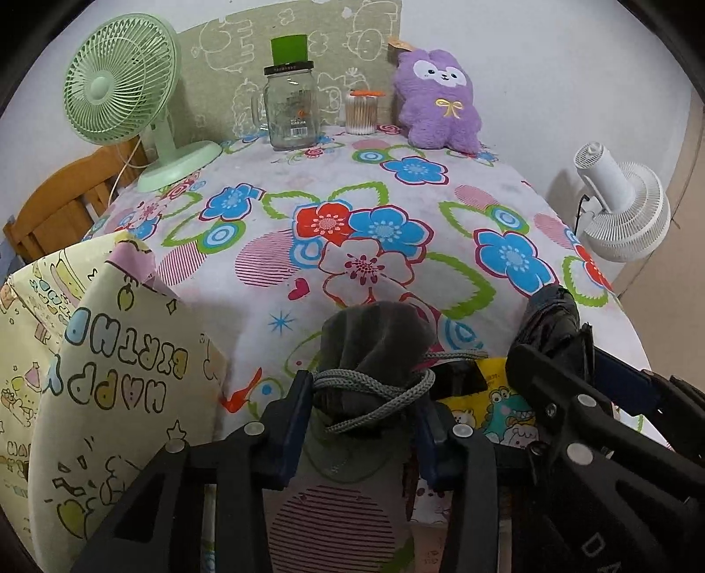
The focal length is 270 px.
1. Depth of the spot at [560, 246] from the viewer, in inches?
about 8.4 inches
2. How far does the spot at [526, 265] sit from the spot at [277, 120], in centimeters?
about 36.2 centimeters
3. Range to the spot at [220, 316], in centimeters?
about 16.5 centimeters
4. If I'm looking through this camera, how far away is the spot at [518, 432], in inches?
about 3.1 inches
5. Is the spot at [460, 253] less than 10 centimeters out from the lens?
no
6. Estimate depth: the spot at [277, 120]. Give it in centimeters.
about 30.6 centimeters
